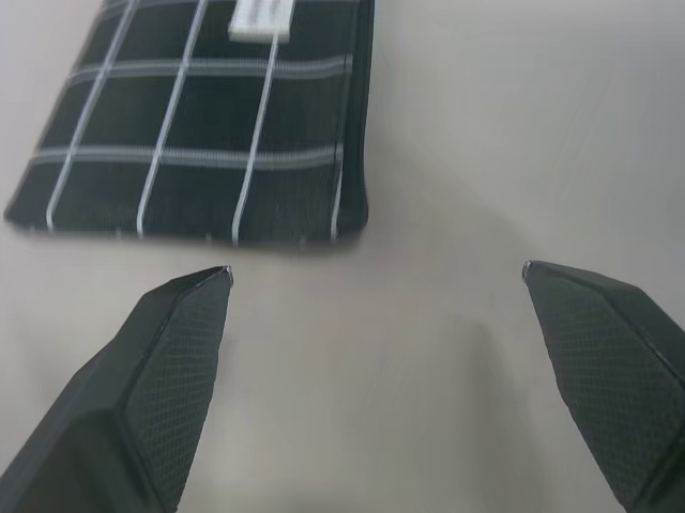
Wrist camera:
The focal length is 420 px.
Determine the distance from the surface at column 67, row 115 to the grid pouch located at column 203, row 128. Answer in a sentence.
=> It's about 61 millimeters.
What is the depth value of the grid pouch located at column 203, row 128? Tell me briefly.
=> Somewhere near 150 millimeters.
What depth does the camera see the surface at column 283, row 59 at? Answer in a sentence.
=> It's roughly 156 millimeters from the lens.
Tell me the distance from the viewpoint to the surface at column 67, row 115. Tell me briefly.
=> Roughly 163 millimeters from the viewpoint.
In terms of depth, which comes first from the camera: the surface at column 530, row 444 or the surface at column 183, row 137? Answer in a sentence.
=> The surface at column 530, row 444 is nearer.
